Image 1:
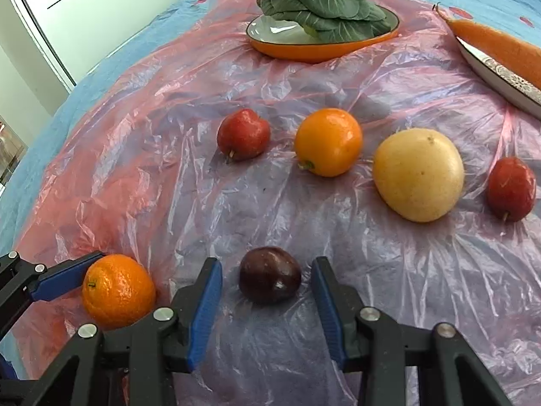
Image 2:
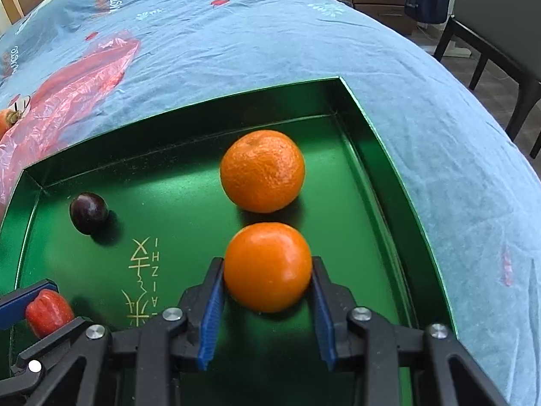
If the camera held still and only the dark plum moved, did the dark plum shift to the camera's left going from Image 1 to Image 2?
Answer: Yes
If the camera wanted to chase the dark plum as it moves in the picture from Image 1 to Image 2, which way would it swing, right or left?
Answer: Left
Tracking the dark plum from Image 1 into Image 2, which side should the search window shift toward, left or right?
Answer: Left
